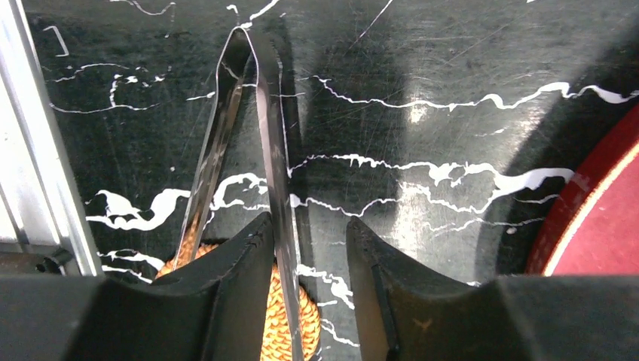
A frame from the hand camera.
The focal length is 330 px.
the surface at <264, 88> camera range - 12.3 cm
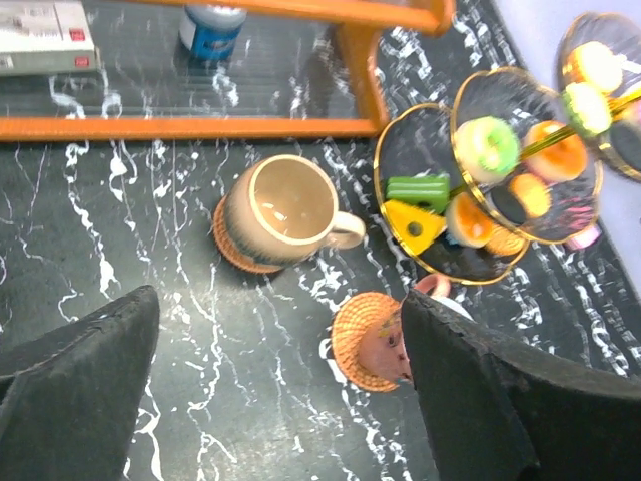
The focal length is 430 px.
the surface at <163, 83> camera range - 46.4 cm
